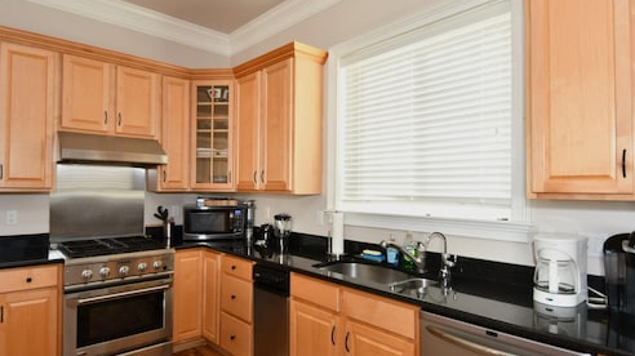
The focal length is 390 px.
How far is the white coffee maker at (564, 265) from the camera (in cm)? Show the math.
Edge pixels: (560, 233), (560, 307)
True span ≈ 32.1 cm
Apparent span = 307 − 233 = 74 px
Depth = focal length × true span ÷ apparent span = 390 × 32.1 ÷ 74 = 169.2 cm
